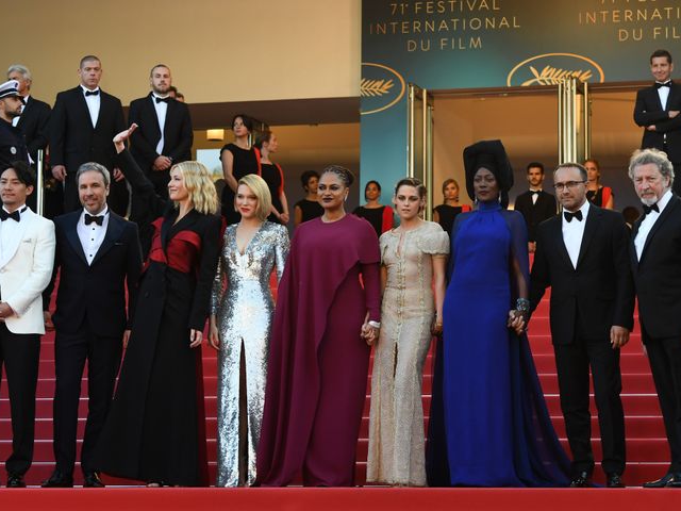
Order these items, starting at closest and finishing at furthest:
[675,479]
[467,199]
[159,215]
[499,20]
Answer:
1. [675,479]
2. [159,215]
3. [499,20]
4. [467,199]

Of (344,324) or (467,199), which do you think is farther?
(467,199)

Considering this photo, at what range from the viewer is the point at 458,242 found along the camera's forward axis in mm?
10856

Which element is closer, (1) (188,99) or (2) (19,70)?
(2) (19,70)

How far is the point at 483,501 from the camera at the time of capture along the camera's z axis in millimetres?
9898

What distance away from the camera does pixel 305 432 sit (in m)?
10.7

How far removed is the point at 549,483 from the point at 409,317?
112 centimetres

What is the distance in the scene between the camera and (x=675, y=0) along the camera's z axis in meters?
23.1

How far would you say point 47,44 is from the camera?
25271 millimetres

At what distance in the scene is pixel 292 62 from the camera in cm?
2432

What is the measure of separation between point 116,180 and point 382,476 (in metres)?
6.04

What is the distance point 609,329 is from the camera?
422 inches

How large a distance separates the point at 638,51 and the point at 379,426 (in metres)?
13.0

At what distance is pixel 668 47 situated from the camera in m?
22.8

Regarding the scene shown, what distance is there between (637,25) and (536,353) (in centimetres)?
914

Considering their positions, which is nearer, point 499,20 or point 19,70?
point 19,70

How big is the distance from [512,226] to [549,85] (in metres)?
12.6

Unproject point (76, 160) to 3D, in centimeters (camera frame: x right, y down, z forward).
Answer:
(-200, -72, 1587)

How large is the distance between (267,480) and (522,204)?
32.1 ft

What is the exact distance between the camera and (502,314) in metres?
10.7

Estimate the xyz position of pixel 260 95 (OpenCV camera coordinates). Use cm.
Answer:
(-94, -187, 2444)

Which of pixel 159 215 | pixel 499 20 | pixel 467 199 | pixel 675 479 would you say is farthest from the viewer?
pixel 467 199

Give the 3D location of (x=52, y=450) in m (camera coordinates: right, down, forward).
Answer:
(-1.75, 1.18, 12.70)
